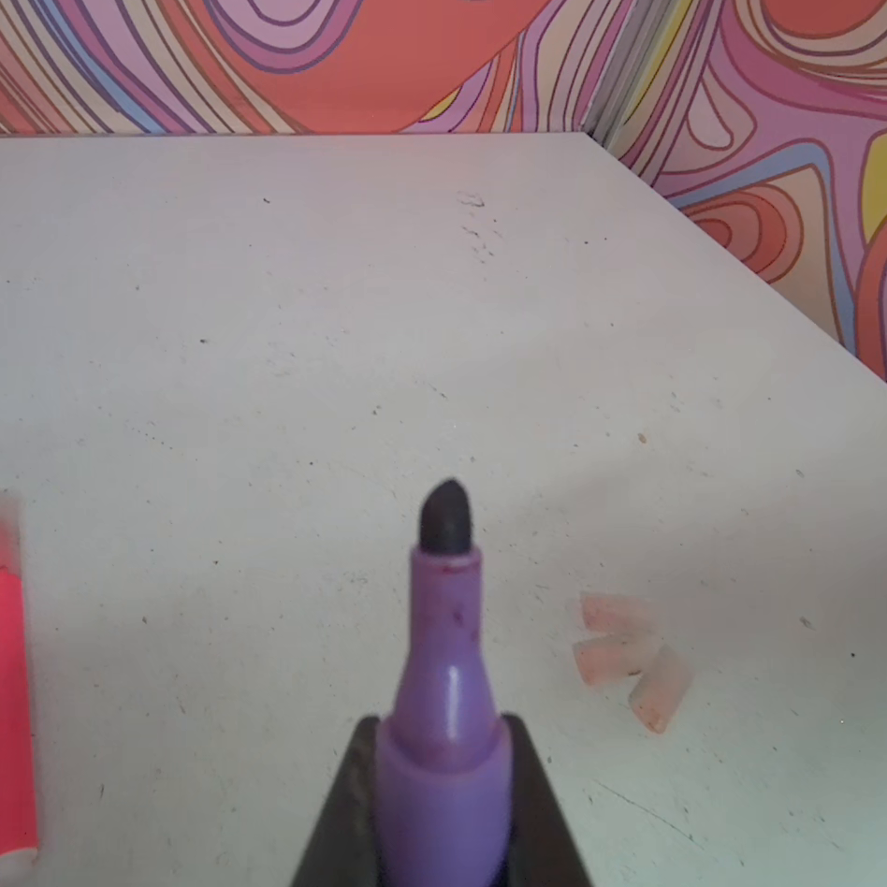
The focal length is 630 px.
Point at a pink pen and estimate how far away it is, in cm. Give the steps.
Position in the image: (6, 720)
Opposite edges: (1, 492), (9, 882)
Size in the image = √((9 - 1)² + (882 - 492)²) = 390 px
Actual size ≈ 13.5 cm
Depth = focal length × actual size / size in the image = 630 × 13.5 / 390 = 21.8 cm
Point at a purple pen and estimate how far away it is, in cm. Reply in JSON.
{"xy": [442, 740], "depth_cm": 6.4}
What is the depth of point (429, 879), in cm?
6.2
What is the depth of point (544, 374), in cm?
44.4
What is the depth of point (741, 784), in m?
0.282
